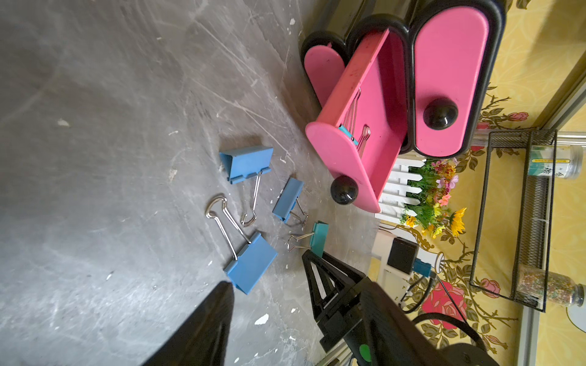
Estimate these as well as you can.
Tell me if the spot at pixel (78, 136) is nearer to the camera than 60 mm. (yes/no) No.
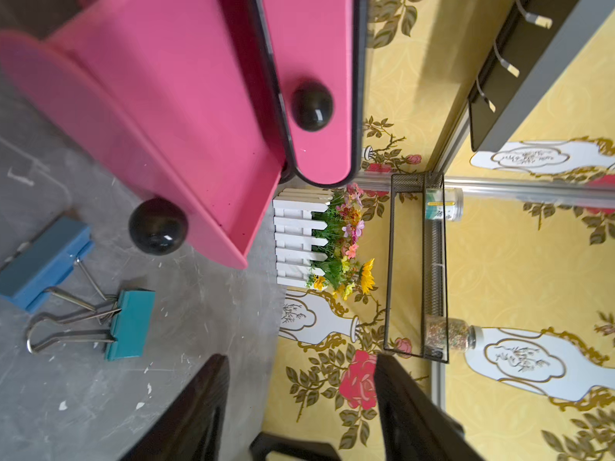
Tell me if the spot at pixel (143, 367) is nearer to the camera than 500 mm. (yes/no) Yes.
